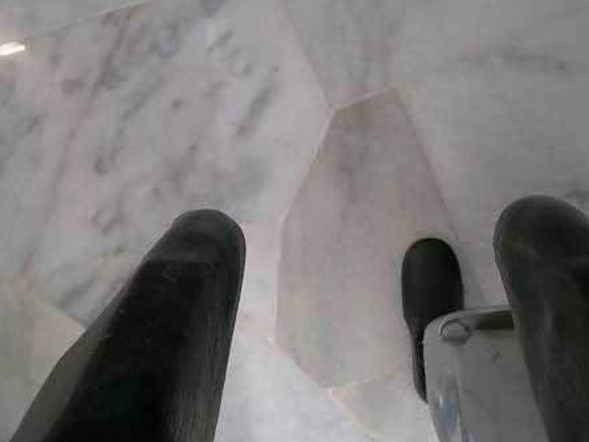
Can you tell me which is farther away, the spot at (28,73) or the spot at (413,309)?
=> the spot at (28,73)
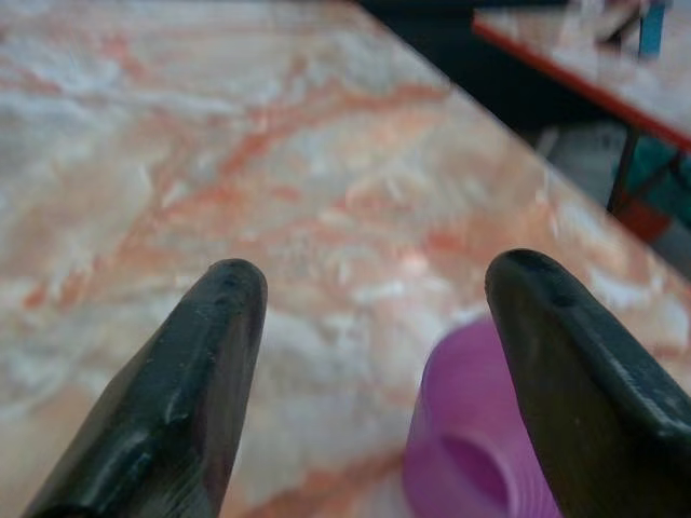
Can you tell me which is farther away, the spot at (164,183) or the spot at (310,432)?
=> the spot at (164,183)
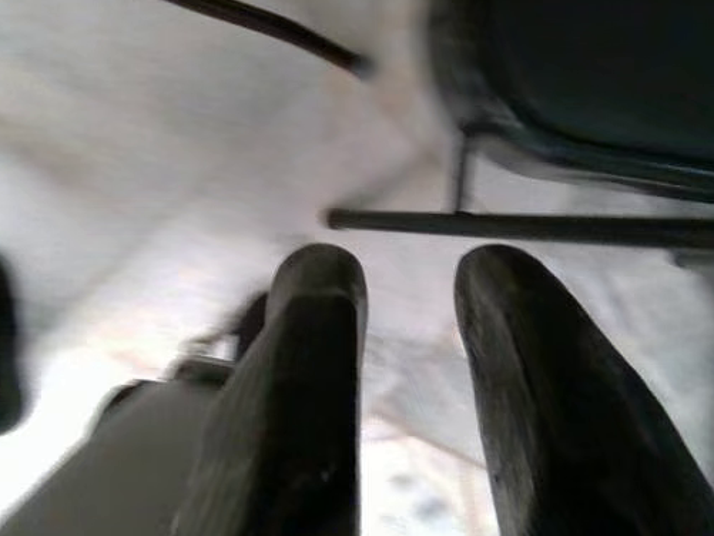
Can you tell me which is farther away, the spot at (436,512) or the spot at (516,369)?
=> the spot at (436,512)
